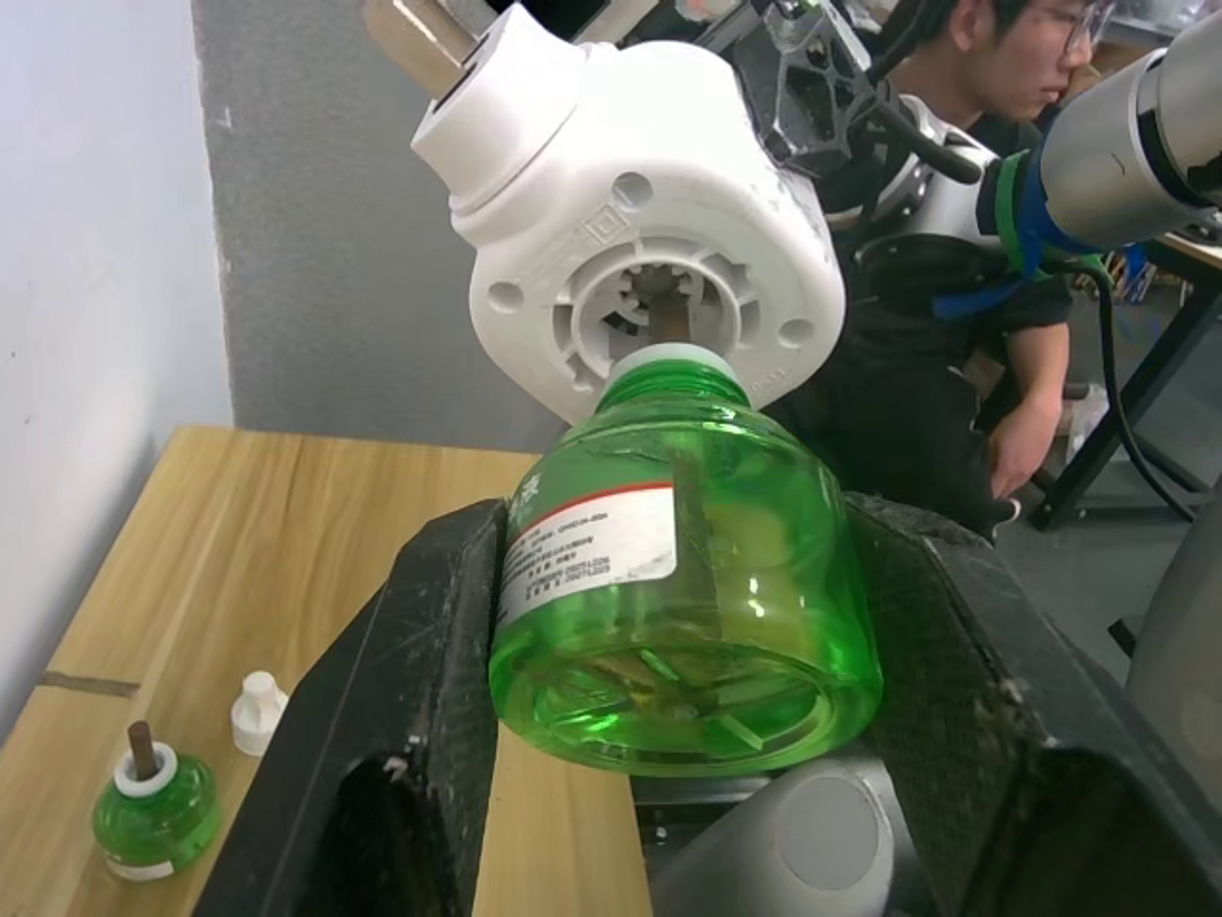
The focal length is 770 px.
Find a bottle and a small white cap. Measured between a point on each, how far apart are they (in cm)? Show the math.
Bottle: at (680, 635), depth ≈ 6.9 cm
Small white cap: at (256, 711), depth ≈ 34.5 cm
Offset across the image ≈ 19.6 cm
Depth offset = 34.5 - 6.9 = 27.6 cm
Total distance = √(offset across the image² + depth offset²) = √(19.6² + 27.6²) = 33.9 cm
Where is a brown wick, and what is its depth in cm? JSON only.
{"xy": [138, 734], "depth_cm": 27.9}
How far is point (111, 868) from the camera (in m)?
0.300
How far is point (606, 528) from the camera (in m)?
0.077
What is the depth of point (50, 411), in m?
0.375
